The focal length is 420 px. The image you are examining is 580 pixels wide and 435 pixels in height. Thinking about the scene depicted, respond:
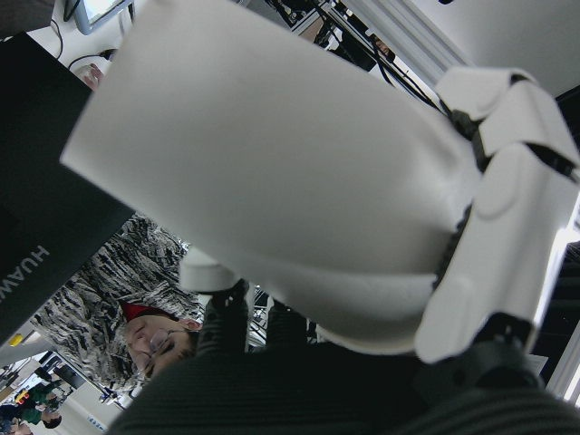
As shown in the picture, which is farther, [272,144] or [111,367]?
[111,367]

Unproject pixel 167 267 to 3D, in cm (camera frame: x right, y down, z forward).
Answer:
(-36.2, 13.8, 122.8)

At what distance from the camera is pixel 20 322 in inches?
21.95

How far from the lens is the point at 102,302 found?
1085mm

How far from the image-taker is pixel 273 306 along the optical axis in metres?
0.170

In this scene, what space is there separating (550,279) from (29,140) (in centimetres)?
67.3

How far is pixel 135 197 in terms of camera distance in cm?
11.3

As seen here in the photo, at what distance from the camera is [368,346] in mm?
116

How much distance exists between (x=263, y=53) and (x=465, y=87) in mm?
53

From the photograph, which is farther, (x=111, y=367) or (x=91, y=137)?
(x=111, y=367)

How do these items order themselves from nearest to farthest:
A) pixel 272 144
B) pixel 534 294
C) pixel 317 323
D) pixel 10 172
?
pixel 534 294 → pixel 272 144 → pixel 317 323 → pixel 10 172

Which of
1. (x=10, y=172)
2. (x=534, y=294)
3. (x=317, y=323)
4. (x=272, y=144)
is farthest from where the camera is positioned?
(x=10, y=172)

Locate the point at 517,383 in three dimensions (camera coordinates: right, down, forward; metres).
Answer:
(0.041, 0.030, 0.077)

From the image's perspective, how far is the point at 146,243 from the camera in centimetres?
123.2

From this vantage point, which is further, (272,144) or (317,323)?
(317,323)

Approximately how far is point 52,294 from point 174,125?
57.2 centimetres

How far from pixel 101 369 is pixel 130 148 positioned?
3.569 ft

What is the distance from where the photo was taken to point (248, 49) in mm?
105

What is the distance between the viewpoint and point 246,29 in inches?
4.20

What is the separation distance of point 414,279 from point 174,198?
6.5 centimetres

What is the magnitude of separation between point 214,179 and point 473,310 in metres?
0.065

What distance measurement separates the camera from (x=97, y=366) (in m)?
1.031

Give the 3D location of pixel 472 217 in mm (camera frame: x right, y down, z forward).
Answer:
(39, -1, 91)
